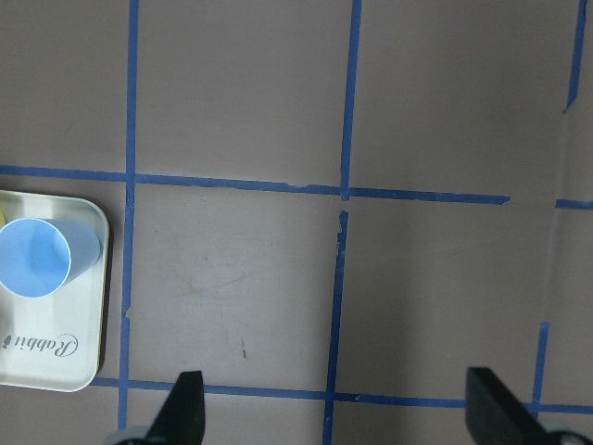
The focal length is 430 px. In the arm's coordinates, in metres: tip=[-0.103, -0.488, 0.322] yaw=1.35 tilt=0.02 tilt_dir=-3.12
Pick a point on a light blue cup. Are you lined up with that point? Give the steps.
Light blue cup: at (44, 252)
Going straight down, the gripper lands at: (311, 250)
Gap right in the picture ≈ -0.292 m
Gap up in the picture ≈ 0.005 m
Picture right, in the arm's axes = (cos(yaw), sin(yaw)) = (cos(1.35), sin(1.35)) = (0.219, 0.976)
Picture up, in the arm's axes = (-sin(yaw), cos(yaw)) = (-0.976, 0.219)
Move = gap right × picture right + gap up × picture up = -0.292 × (0.219, 0.976) + 0.005 × (-0.976, 0.219) = (-0.069, -0.284) m
Target = tip + move = (-0.103, -0.488) + (-0.069, -0.284) = (-0.172, -0.772) m
Distance to move = √((-0.069)² + (-0.284)²) = 0.292 m
Lined up (within 0.02 m)? 0.292 ≥ 0.02, so no
